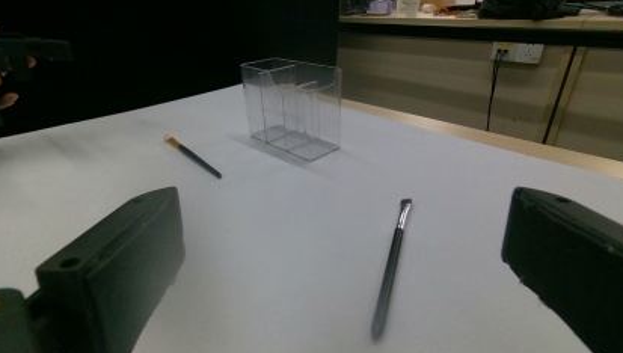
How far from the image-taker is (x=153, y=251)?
7.3 centimetres

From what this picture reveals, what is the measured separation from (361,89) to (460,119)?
0.526 m

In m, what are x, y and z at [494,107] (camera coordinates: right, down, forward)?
(0.773, -0.291, 1.380)

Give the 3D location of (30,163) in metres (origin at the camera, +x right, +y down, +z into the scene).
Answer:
(-0.357, -0.016, 0.414)

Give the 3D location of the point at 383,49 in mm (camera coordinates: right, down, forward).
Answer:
(347, -611, 1567)

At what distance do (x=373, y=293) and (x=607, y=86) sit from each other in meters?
1.417

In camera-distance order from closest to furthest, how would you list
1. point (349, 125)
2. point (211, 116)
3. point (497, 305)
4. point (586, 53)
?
point (497, 305) → point (349, 125) → point (211, 116) → point (586, 53)

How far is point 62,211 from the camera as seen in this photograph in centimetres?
31.6

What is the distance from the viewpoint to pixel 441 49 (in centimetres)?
140.6

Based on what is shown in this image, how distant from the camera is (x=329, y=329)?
0.194 m

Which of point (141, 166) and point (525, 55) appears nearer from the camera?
point (141, 166)

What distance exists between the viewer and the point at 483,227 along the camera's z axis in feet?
0.891

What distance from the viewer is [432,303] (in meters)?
0.207

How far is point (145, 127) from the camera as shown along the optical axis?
51.5cm

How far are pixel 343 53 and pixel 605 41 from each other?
41.30 inches

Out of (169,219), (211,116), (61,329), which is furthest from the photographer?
(211,116)

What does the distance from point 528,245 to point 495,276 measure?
0.178 meters

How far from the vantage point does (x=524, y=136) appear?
1.362m

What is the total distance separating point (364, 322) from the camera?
0.649 ft

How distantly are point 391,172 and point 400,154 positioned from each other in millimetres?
50

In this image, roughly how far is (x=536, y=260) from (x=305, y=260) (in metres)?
0.189

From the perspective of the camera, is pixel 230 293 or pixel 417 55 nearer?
pixel 230 293

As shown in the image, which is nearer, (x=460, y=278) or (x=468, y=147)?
(x=460, y=278)
